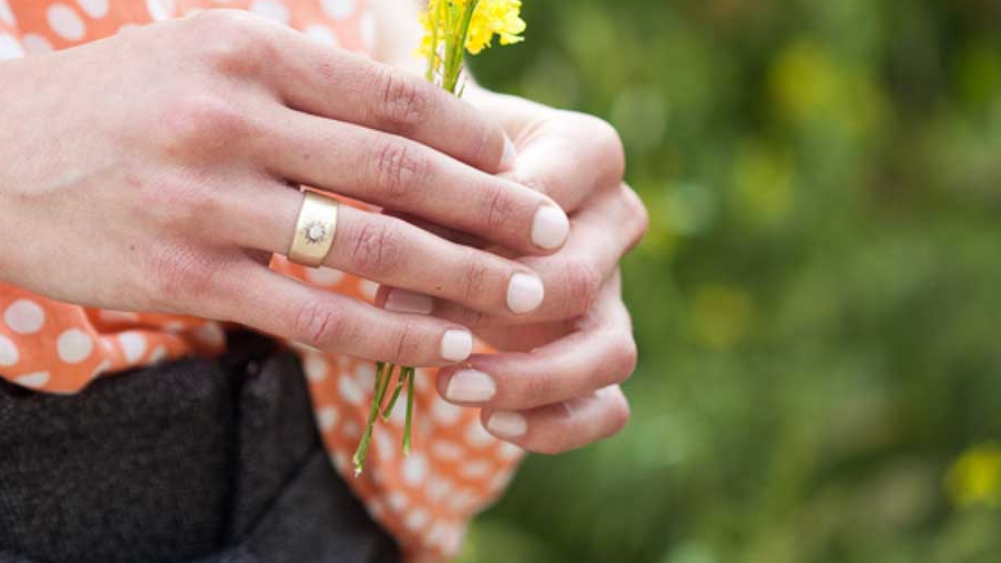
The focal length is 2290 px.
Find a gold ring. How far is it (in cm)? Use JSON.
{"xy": [314, 230], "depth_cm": 59.4}
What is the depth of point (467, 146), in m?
0.62
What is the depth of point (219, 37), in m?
0.59
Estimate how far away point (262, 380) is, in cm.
72.4
